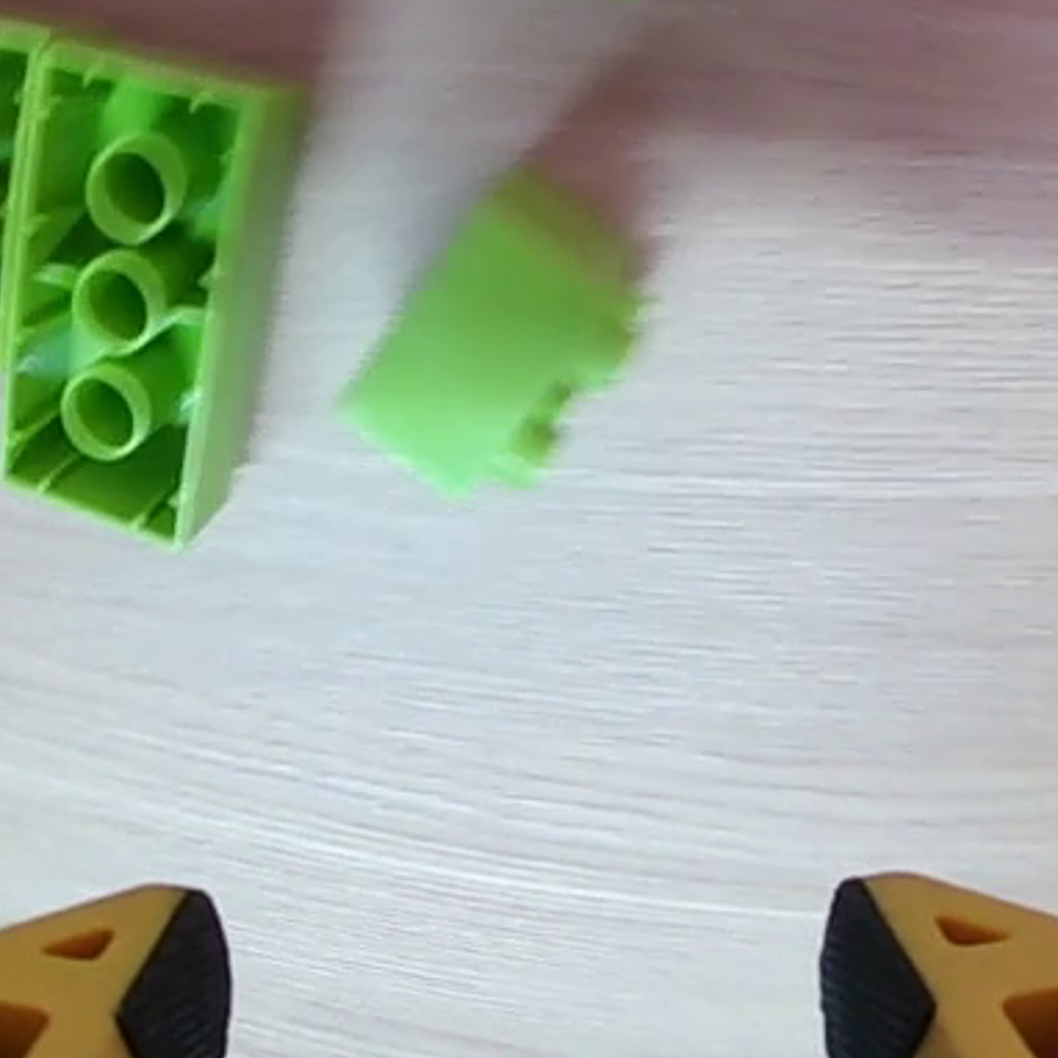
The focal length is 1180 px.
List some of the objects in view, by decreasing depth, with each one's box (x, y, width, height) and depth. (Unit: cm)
1. green toy brick: [3, 42, 299, 504]; 14.7 cm
2. green toy brick: [341, 172, 299, 324]; 12.7 cm

